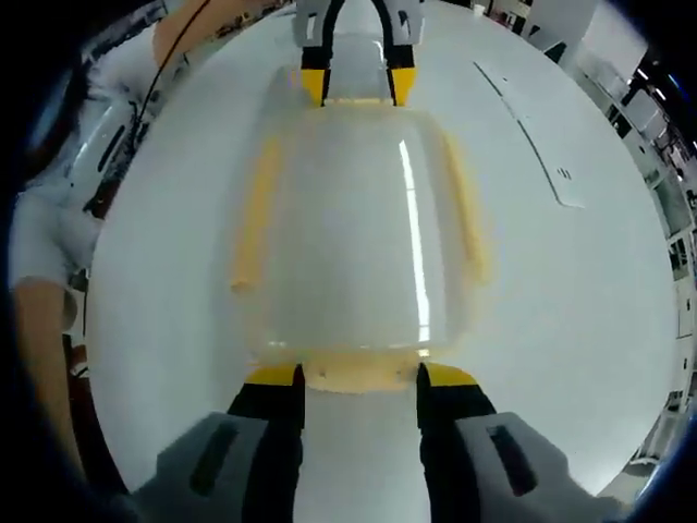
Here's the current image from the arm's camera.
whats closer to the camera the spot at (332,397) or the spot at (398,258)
spot at (332,397)
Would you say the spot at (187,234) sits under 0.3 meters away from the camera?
yes
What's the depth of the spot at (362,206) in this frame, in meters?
0.156
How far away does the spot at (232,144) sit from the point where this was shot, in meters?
0.179
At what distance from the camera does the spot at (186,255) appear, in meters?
0.148
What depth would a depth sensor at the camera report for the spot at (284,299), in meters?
0.139
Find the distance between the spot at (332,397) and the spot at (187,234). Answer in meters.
0.169
